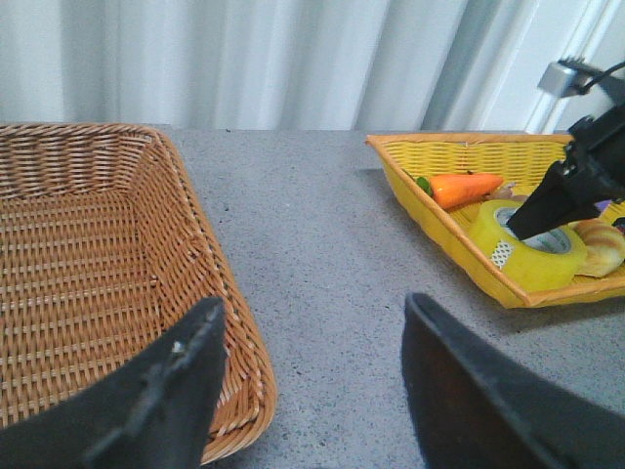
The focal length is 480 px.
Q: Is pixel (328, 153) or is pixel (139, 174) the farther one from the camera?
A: pixel (328, 153)
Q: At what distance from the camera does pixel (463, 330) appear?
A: 9.1 cm
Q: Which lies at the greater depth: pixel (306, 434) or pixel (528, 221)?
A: pixel (528, 221)
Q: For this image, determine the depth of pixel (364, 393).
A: 36.0 cm
